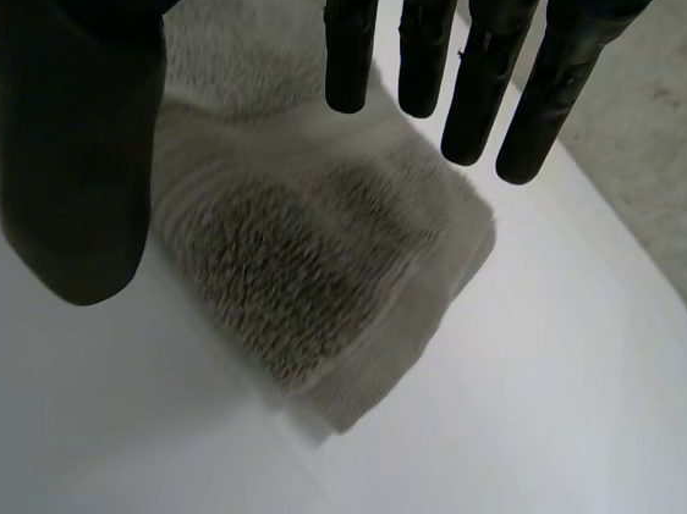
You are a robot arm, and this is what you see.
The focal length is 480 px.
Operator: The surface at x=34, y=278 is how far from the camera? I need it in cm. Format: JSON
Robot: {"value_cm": 12}
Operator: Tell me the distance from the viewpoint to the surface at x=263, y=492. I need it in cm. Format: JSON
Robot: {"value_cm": 13}
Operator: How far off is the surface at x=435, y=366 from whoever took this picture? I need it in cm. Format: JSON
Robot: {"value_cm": 20}
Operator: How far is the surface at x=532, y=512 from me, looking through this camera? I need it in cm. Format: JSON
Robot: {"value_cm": 20}
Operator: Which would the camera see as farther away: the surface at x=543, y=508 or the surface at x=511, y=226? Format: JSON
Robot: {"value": "surface at x=511, y=226"}
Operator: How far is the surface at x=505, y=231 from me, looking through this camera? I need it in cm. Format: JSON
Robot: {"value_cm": 32}
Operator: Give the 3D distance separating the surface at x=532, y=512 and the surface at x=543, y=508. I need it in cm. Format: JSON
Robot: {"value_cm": 1}
